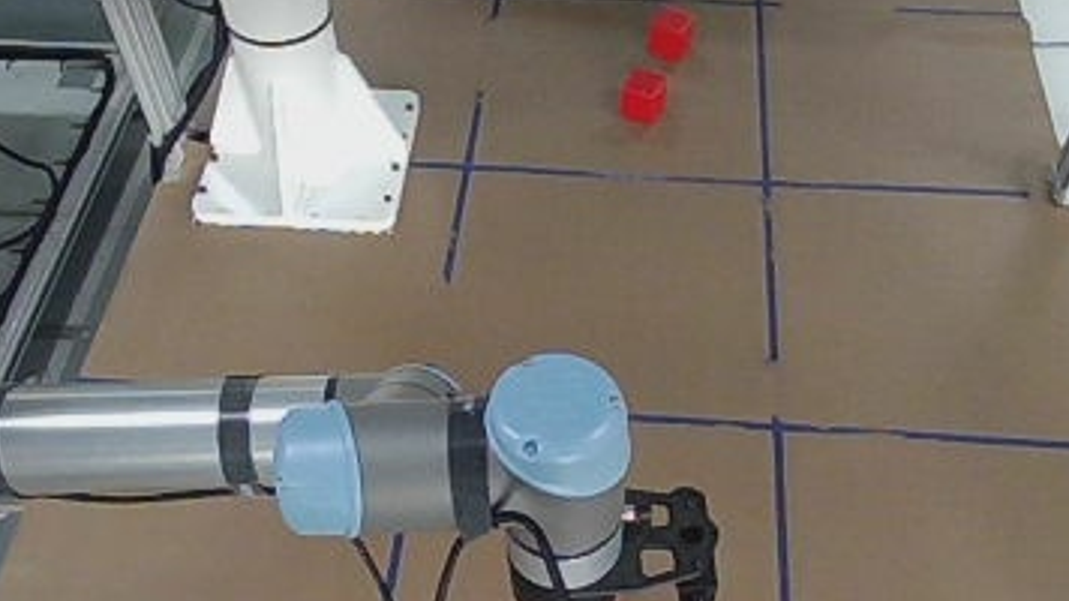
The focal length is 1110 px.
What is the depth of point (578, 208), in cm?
144.2
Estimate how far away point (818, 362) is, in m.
1.298
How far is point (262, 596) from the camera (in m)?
1.117
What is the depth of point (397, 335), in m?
1.314
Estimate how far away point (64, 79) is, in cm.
278.1
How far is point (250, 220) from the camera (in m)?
1.411
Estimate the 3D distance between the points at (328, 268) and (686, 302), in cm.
44.3
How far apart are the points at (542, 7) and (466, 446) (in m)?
1.287
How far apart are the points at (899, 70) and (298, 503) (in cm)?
132.6
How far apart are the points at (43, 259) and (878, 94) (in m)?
1.775
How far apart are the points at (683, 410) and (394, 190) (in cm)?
49.6
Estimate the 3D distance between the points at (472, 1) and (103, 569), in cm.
104.1
